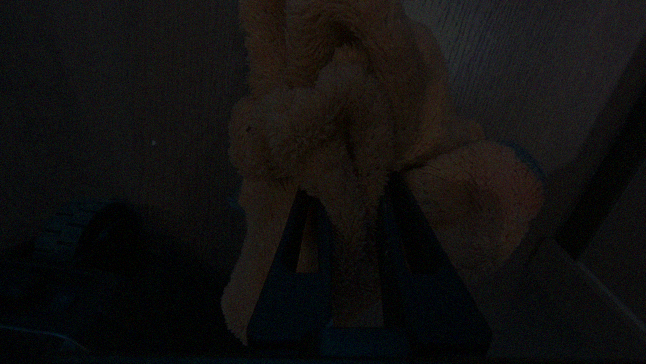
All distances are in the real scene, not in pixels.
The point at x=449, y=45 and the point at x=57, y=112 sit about 475 mm from each other.
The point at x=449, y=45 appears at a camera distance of 333 mm.
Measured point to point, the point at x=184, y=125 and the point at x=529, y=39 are 392 mm apart.
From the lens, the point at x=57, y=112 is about 406 mm away.
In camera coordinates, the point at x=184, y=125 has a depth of 395 mm.
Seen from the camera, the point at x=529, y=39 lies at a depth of 326 mm.
